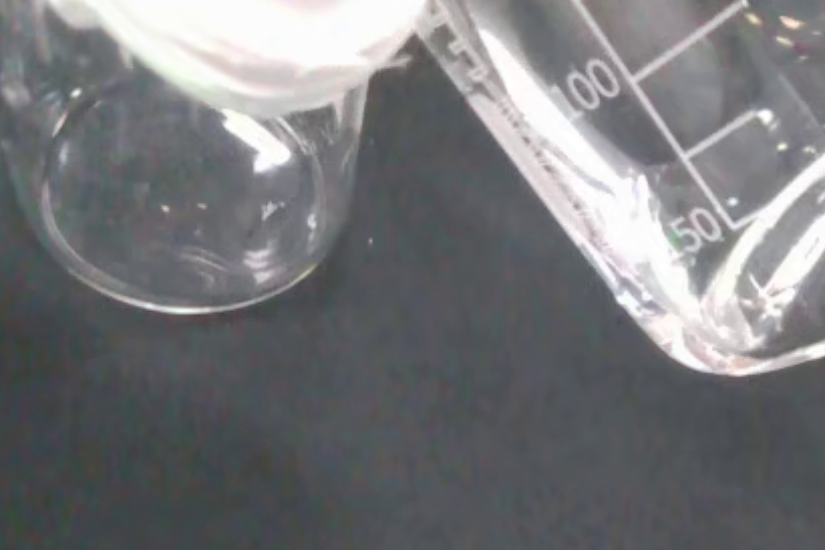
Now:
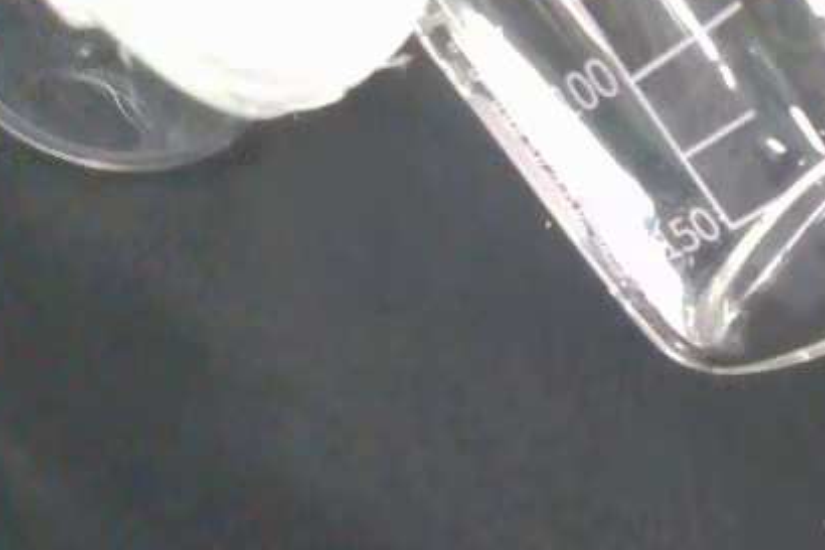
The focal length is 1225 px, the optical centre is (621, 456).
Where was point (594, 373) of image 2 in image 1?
[697, 453]
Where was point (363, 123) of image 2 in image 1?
[437, 237]
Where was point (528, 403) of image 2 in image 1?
[630, 492]
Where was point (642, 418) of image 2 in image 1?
[754, 493]
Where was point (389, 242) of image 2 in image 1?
[473, 348]
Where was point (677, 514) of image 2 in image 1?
out of view
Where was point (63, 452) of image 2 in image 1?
out of view
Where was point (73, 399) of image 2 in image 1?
[173, 538]
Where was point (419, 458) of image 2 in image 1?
out of view
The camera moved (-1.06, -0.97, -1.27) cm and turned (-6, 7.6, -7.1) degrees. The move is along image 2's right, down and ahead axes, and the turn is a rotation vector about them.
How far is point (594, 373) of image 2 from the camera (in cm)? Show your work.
Same point in image 1: (697, 453)
Lens distortion: small
Corrected for the turn = (697, 453) rotated by (6, -7.6, 7.1) degrees = (542, 324)
Parallax in x = 542 − 594 = -52 px
Pixels from centre = 542 − 621 = -79 px
Depth = (focal length × move right − pixels from centre × move ahead) / parallax = (1225 × (-1.06) − (-79) × (-1.27)) / (-52) = (-1298.5 − 100.33) / (-52) = -1398.83 / (-52) = 26.9 cm
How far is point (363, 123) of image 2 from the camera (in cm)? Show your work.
Same point in image 1: (437, 237)
Lens distortion: small
Corrected for the turn = (437, 237) rotated by (6, -7.6, 7.1) degrees = (298, 61)
Parallax in x = 298 − 363 = -65 px
Pixels from centre = 298 − 621 = -323 px
Depth = (focal length × move right − pixels from centre × move ahead) / parallax = (1225 × (-1.06) − (-323) × (-1.27)) / (-65) = (-1298.5 − 410.21) / (-65) = -1708.71 / (-65) = 26.3 cm
